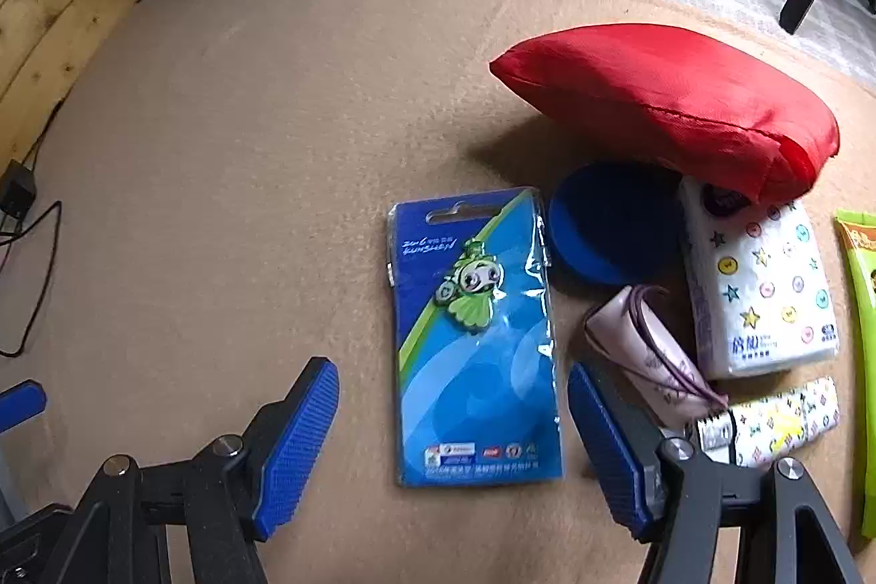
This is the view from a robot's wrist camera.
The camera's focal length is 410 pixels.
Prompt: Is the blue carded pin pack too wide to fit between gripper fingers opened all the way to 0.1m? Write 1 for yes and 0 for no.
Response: 0

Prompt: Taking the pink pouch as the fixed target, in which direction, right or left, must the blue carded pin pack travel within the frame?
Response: right

